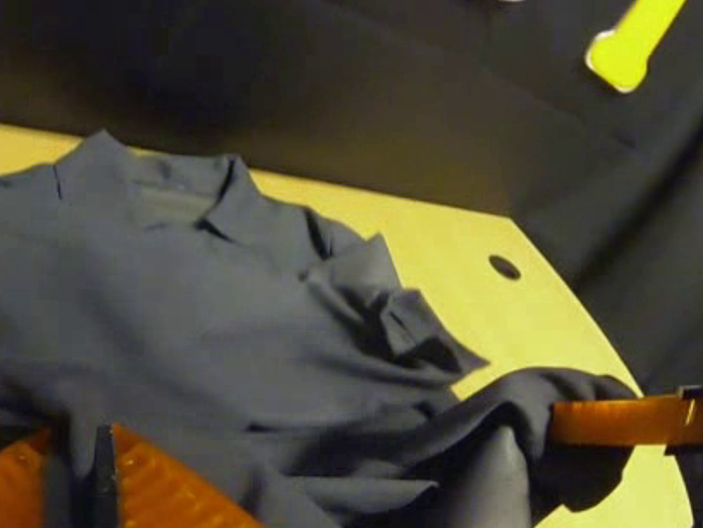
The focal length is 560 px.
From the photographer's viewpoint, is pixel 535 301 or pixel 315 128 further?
pixel 535 301

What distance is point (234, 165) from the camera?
0.557m

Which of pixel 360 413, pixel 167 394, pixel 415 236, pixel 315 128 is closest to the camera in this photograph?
pixel 167 394

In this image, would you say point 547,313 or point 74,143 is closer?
point 74,143

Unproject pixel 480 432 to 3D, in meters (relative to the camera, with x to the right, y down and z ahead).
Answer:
(0.068, 0.087, 0.246)

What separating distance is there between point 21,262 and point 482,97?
51.4 cm

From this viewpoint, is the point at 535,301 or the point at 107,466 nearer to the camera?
the point at 107,466

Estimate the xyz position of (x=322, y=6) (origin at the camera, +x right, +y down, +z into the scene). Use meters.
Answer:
(-0.007, -0.250, 0.441)

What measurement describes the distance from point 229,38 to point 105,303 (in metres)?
0.293

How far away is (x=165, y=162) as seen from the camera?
518mm

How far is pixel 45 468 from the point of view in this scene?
0.352 feet

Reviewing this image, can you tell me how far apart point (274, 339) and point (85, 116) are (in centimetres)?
31.1

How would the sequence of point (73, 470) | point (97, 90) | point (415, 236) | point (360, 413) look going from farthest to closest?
1. point (415, 236)
2. point (97, 90)
3. point (360, 413)
4. point (73, 470)

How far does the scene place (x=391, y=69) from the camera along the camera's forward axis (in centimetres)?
53.1

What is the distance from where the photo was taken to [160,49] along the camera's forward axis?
424 millimetres

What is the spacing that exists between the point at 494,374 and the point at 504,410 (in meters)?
0.312

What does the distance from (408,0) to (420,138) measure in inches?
7.71

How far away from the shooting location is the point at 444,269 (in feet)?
2.148

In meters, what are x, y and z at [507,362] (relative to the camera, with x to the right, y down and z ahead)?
(0.178, 0.118, 0.577)

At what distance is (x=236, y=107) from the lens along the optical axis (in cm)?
51.5

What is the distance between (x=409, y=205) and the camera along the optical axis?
738 millimetres

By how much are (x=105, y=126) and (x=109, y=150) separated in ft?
0.112

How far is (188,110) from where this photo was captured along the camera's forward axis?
0.497m
